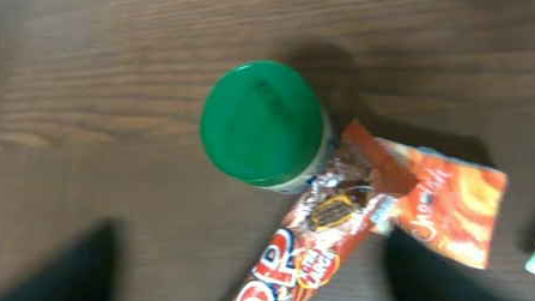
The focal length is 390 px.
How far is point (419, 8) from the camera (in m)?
0.279
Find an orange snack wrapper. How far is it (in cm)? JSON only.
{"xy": [448, 209], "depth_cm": 21.1}
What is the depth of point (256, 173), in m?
0.203
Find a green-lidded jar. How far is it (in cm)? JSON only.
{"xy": [266, 126], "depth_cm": 20.6}
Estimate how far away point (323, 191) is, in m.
0.234
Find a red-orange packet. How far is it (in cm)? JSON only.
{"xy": [346, 202], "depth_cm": 22.5}
